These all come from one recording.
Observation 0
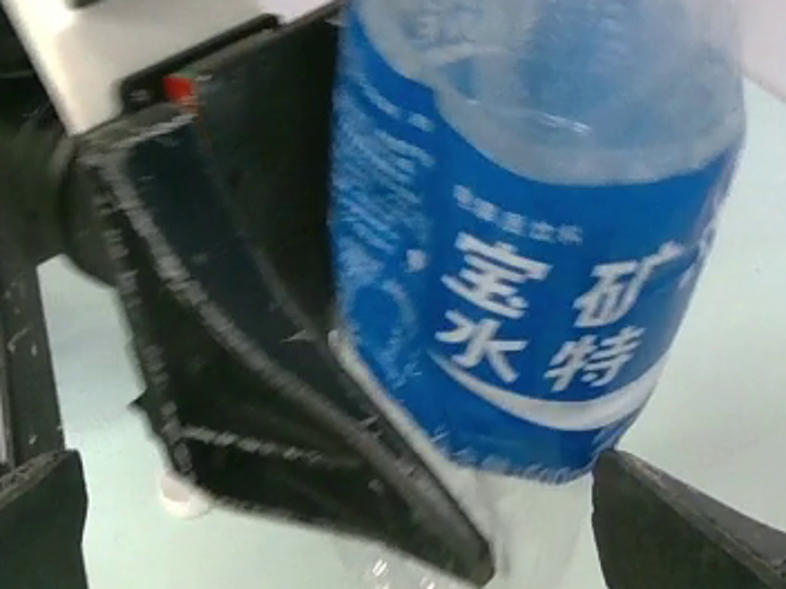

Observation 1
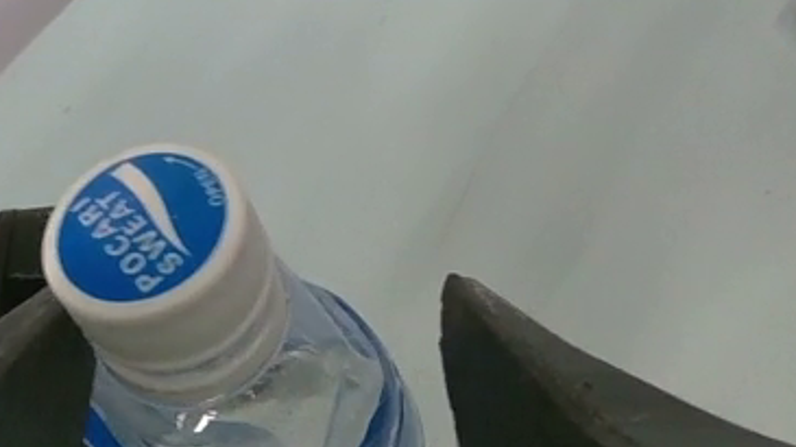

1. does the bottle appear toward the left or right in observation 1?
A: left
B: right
A
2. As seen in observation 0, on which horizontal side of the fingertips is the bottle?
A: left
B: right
B
